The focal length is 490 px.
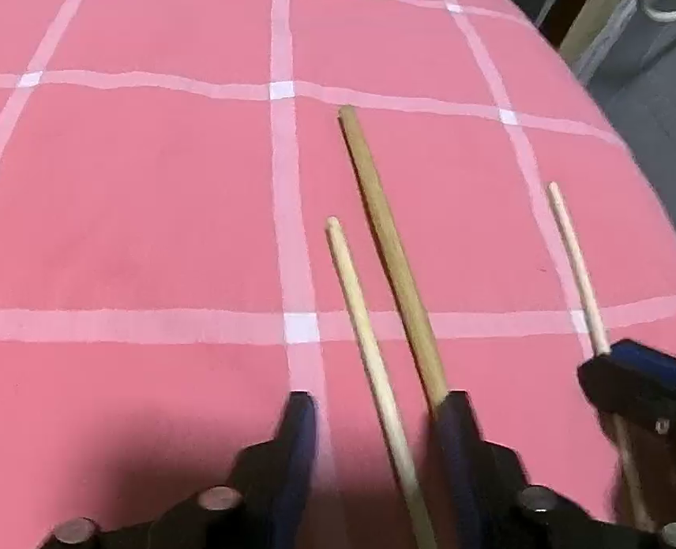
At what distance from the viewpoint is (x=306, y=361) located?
13.1cm

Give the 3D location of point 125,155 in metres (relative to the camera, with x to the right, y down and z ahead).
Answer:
(-0.073, -0.040, 0.150)

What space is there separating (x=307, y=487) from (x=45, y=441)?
0.069 meters

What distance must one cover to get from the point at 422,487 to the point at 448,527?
0.044 feet

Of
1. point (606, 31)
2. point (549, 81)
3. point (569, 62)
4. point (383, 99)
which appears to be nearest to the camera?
point (383, 99)

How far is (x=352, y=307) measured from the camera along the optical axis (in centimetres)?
14.3

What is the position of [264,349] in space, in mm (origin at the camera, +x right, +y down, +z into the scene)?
(-20, 20, 130)

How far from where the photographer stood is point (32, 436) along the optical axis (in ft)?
0.334

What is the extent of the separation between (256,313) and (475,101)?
5.88 inches

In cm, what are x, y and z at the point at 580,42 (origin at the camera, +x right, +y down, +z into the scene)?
(44.1, -43.6, 74.3)

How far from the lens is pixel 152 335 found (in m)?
0.124

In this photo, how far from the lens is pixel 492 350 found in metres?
0.147

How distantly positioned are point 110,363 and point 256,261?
5.2cm

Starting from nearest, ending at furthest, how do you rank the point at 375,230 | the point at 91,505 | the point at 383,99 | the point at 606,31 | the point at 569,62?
the point at 91,505 < the point at 375,230 < the point at 383,99 < the point at 606,31 < the point at 569,62

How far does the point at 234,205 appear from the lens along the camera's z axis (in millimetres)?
152

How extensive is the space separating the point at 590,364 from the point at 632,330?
1.45 inches

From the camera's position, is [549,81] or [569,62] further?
[569,62]

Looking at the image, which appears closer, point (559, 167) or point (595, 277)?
point (595, 277)

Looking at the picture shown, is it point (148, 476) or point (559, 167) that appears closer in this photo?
point (148, 476)

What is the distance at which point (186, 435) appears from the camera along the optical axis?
0.113 meters

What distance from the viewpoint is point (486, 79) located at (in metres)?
0.225

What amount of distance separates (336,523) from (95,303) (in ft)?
0.286

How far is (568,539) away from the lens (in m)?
0.063
